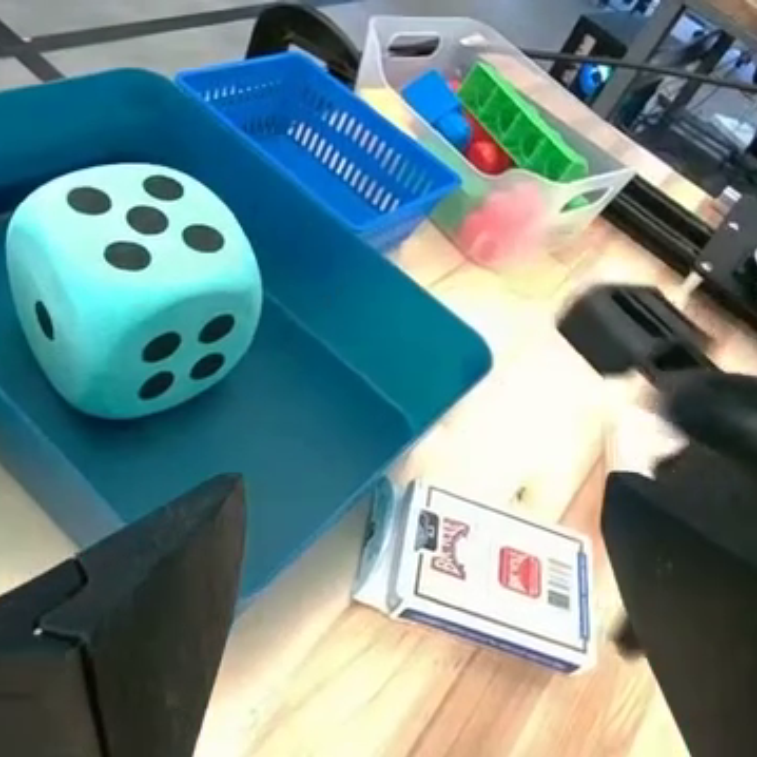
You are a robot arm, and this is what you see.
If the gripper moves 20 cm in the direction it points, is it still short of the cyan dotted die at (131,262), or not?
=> Nope.
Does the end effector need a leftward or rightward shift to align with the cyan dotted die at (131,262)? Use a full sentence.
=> The cyan dotted die at (131,262) is positioned to the gripper's left.
